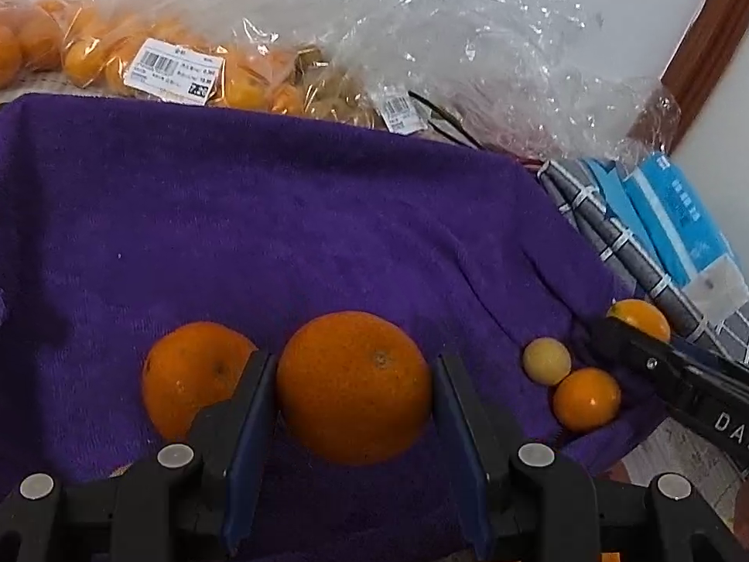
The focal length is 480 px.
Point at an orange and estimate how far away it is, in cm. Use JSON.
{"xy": [351, 375], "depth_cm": 10.6}
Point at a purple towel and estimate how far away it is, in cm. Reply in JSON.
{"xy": [106, 225], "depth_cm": 18.8}
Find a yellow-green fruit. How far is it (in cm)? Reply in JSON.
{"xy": [545, 361], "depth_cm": 21.3}
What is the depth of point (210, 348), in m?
0.132
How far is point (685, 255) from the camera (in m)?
0.328
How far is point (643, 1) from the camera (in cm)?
46.6
